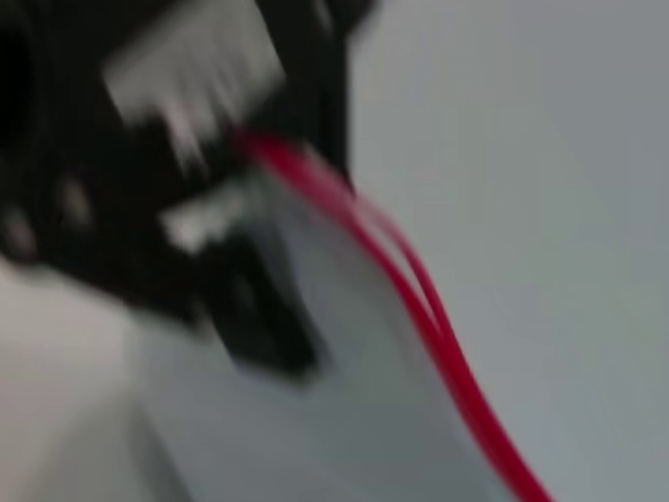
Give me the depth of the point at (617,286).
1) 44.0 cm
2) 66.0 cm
1)
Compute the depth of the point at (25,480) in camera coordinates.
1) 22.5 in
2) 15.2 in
2)
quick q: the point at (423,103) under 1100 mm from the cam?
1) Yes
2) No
1)
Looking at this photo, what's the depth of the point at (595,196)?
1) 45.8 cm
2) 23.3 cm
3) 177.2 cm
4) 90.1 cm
1)
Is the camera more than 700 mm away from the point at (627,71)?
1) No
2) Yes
1)
